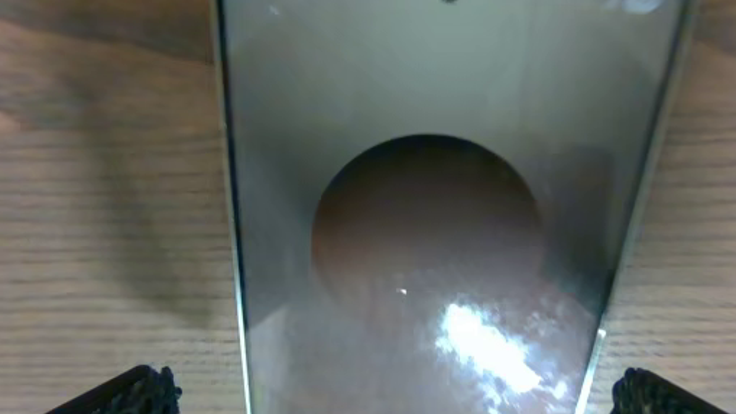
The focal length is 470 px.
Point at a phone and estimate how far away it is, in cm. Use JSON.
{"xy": [446, 96], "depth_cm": 8.8}
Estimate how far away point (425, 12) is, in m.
0.082
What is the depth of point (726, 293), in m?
0.106
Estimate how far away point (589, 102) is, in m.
0.089
